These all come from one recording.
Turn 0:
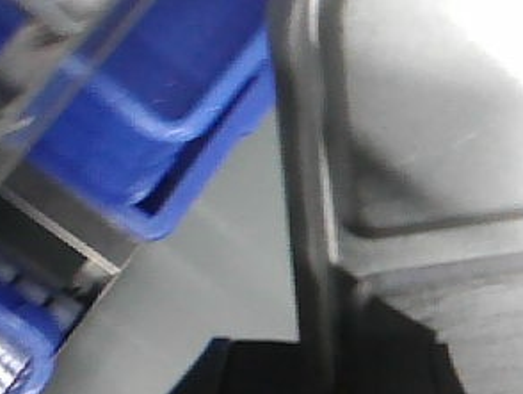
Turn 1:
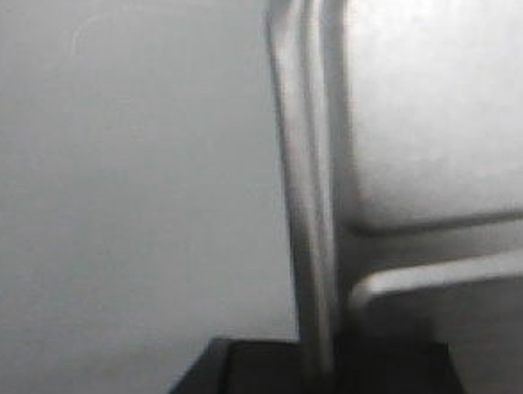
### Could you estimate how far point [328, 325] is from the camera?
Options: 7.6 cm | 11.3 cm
11.3 cm

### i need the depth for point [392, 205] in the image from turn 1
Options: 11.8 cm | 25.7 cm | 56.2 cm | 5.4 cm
11.8 cm

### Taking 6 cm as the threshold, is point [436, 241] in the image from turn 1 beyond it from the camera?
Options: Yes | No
Yes

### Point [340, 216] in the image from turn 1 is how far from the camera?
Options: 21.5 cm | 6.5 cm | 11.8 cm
11.8 cm

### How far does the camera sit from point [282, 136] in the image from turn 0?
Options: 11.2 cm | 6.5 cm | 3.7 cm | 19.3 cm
11.2 cm

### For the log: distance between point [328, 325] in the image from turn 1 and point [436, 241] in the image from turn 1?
1.9 cm

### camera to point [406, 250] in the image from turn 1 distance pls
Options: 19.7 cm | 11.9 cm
11.9 cm

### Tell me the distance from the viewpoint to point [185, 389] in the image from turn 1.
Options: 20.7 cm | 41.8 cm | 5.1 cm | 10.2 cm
10.2 cm

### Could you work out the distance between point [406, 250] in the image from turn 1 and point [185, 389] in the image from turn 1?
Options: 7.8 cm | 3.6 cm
3.6 cm

